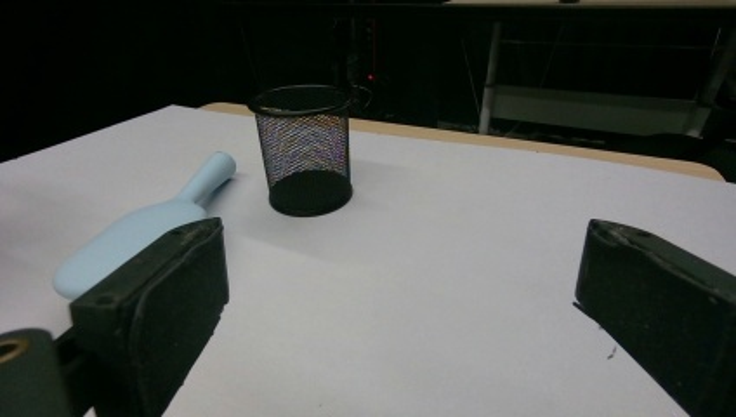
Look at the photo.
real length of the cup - 0.123 m
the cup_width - 0.074 m
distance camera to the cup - 0.293 m
